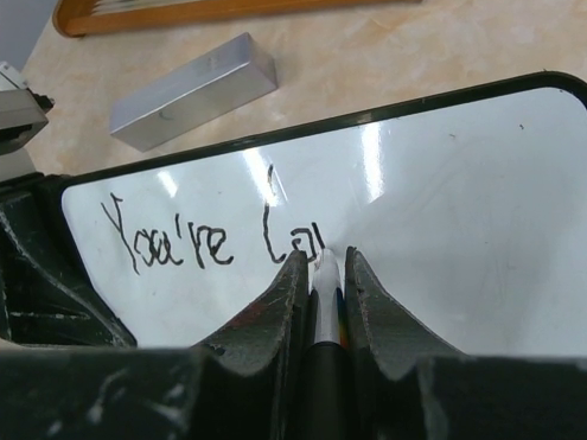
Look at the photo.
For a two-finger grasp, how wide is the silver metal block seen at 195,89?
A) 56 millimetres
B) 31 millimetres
A

